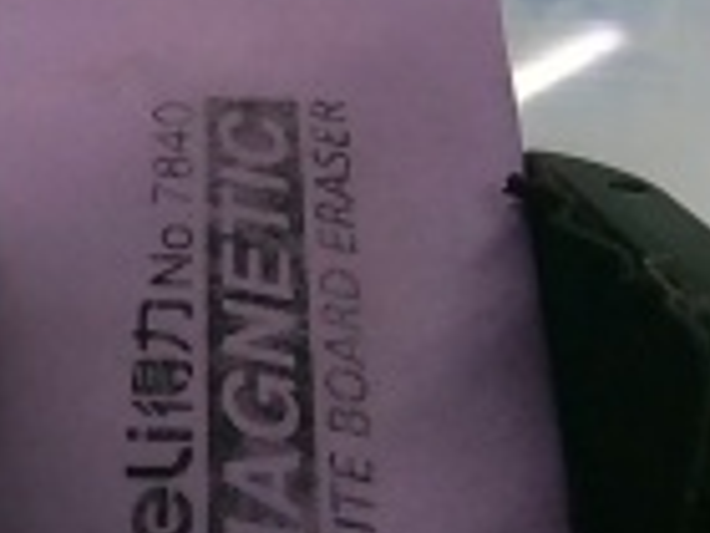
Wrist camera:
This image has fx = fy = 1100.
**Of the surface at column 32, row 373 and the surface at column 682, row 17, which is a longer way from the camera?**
The surface at column 682, row 17 is further away.

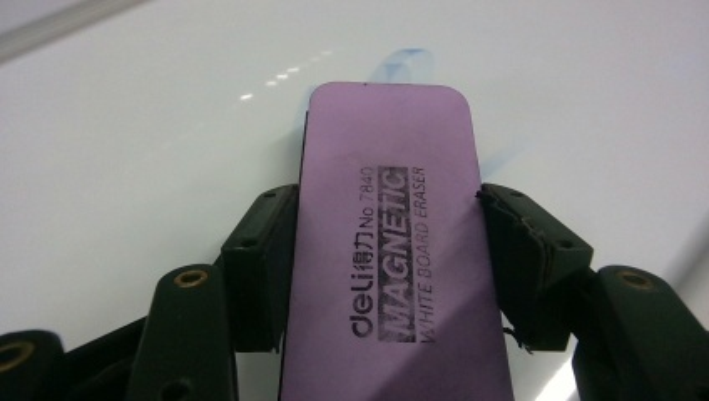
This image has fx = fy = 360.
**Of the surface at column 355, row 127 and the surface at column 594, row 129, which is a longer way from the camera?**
The surface at column 594, row 129 is further away.

